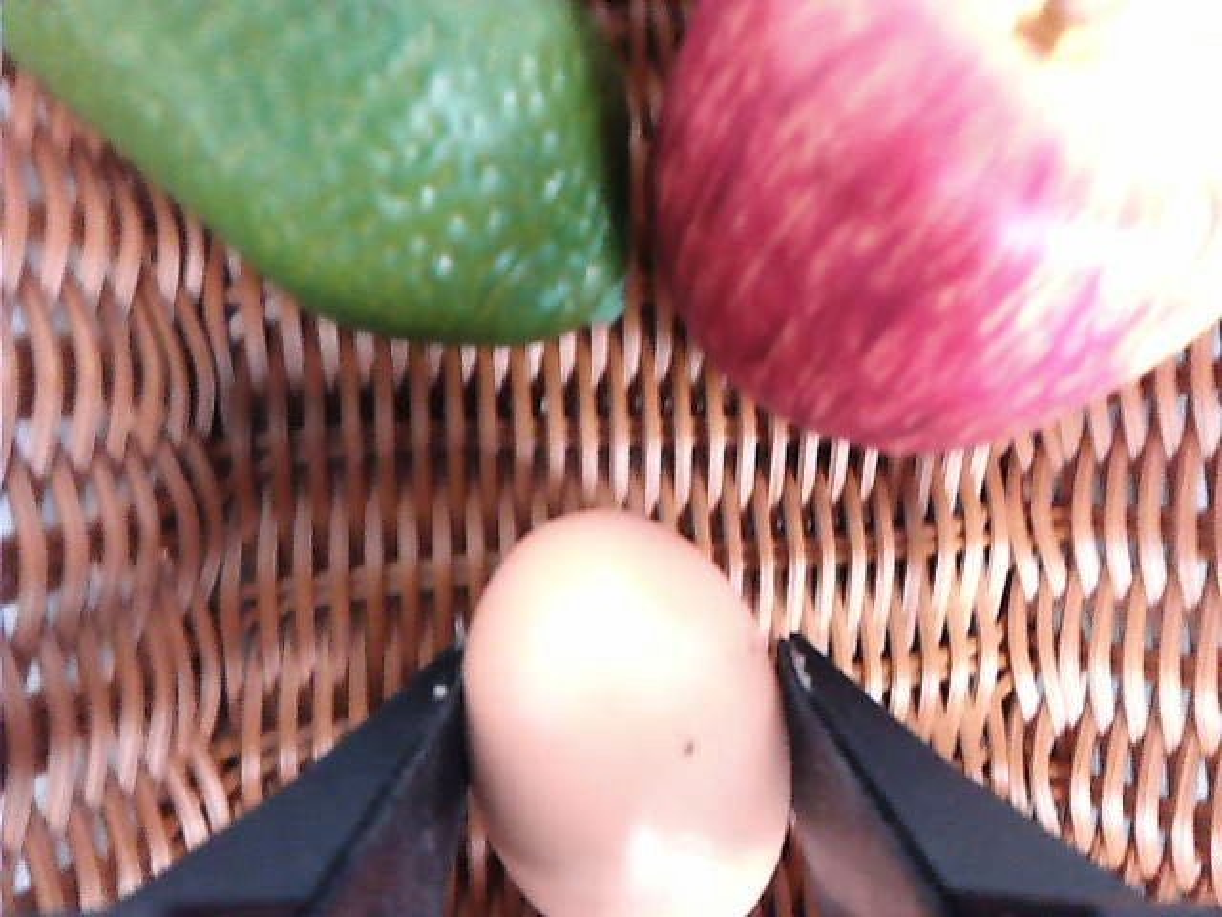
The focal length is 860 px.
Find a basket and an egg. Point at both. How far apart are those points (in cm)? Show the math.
Basket: at (264, 505), depth ~ 13.5 cm
Egg: at (625, 721), depth ~ 10.1 cm
Gap in the image plane ~ 6.1 cm
Depth gap = 13.5 - 10.1 = 3.4 cm
Distance = sqrt(gap in the image plane**2 + depth gap**2) = sqrt(6.1**2 + 3.4**2) = 7.0 cm
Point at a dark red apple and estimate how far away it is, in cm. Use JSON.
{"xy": [940, 211], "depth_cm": 7.7}
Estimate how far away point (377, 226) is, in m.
0.092
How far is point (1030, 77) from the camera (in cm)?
7.4
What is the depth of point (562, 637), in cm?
10.4
